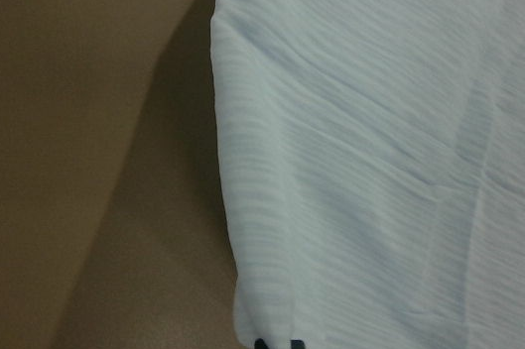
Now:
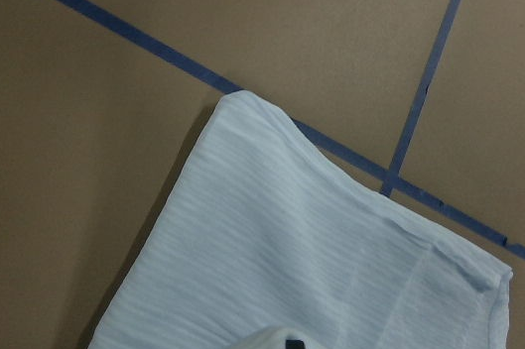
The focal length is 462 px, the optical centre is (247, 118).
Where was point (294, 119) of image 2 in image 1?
out of view
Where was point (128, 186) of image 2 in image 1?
out of view
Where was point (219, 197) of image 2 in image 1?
out of view
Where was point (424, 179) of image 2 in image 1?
out of view
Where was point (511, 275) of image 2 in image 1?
out of view
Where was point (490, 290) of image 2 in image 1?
out of view
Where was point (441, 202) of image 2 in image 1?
out of view
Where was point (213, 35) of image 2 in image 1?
out of view
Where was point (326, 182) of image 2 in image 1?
out of view
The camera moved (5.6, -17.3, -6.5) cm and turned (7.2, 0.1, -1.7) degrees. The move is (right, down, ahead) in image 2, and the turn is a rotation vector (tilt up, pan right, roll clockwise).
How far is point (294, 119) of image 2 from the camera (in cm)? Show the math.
Match in image 1: out of view, so can't triangulate
Depth ≈ 34.2 cm
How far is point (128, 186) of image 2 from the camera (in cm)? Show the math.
Match in image 1: out of view, so can't triangulate
Depth ≈ 30.0 cm
